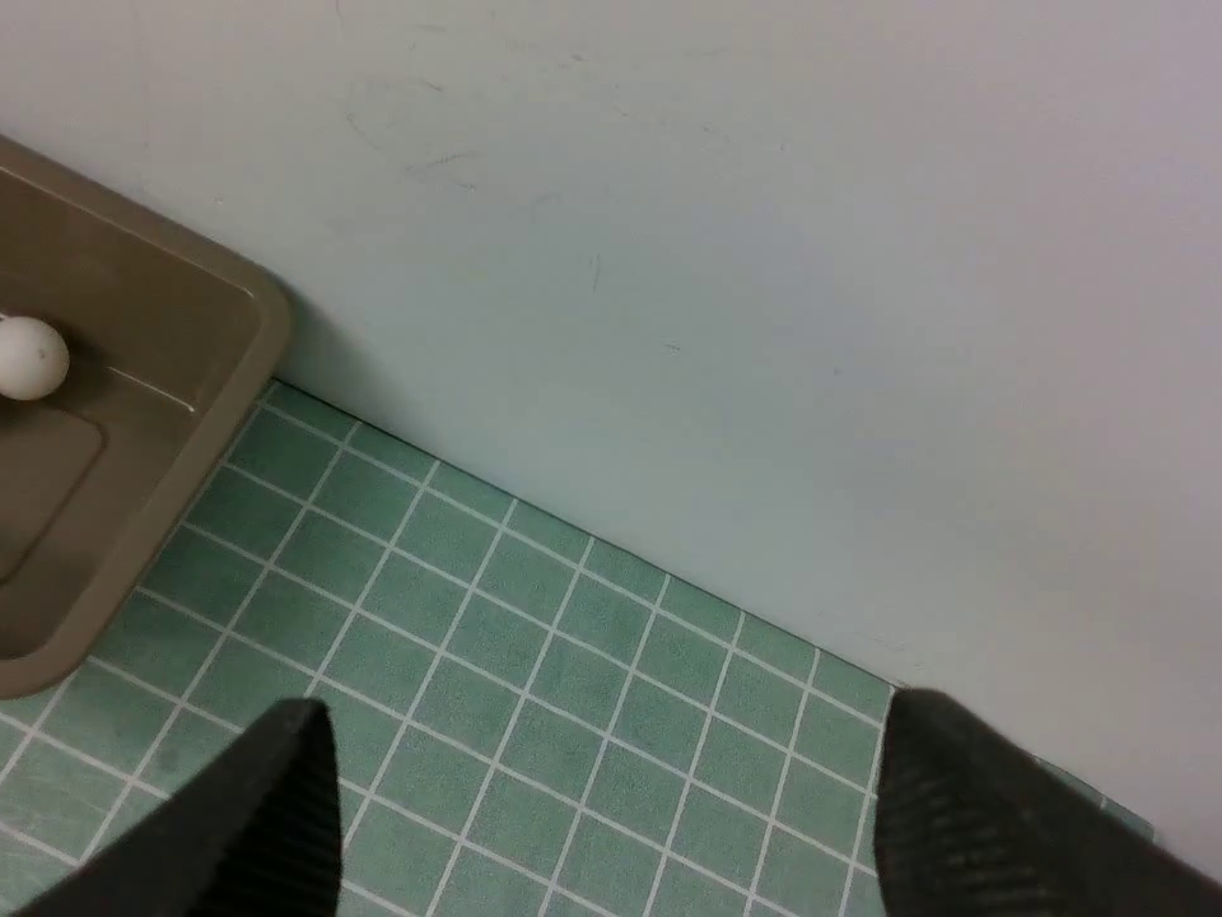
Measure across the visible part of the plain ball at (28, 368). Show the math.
Physical size ≈ 4.0 cm
Endpoints: (8, 319), (41, 398)
Size in pixels = √((41 - 8)² + (398 - 319)²) = 86 px
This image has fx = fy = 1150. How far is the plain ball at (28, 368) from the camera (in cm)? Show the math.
Depth = focal length × physical size / size in pixels = 1150 × 4.0 / 86 = 53.5 cm
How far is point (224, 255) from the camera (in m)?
0.55
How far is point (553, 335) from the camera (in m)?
0.52
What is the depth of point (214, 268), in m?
0.54
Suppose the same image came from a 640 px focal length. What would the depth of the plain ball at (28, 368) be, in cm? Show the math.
Depth = focal length × physical size / size in pixels = 640 × 4.0 / 86 = 29.8 cm
